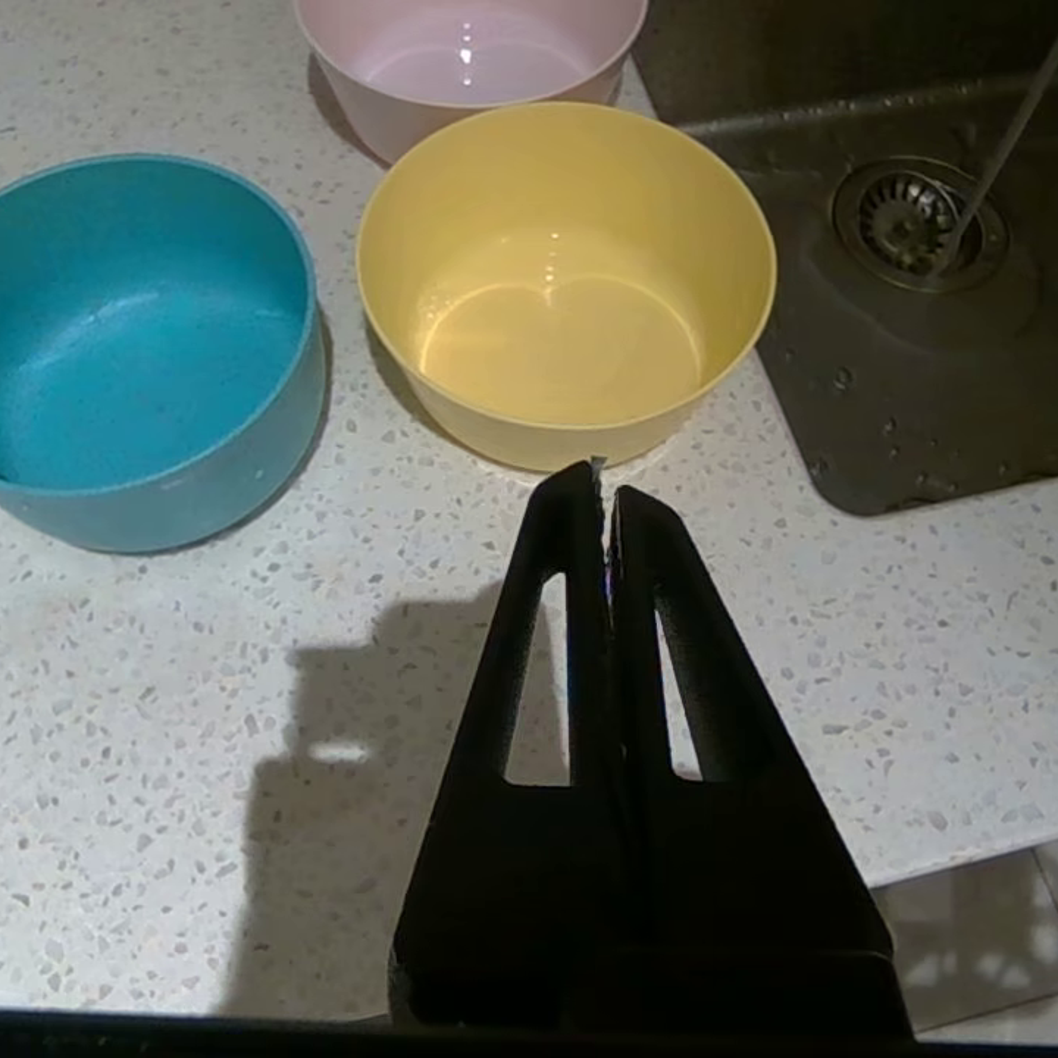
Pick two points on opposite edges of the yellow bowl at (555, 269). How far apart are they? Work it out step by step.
True size ≈ 12.0 cm
Endpoints: (420, 144), (697, 401)
Apparent size = √((697 - 420)² + (401 - 144)²) = 378 px
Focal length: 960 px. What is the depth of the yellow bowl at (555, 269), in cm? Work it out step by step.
Depth = focal length · true size / apparent size = 960 · 12.0 / 378 = 30.5 cm
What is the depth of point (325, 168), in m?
0.36
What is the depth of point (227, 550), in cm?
29.3
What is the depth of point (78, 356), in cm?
31.2
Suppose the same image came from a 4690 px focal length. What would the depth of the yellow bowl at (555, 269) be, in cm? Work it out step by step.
Depth = focal length · true size / apparent size = 4690 · 12.0 / 378 = 148.9 cm
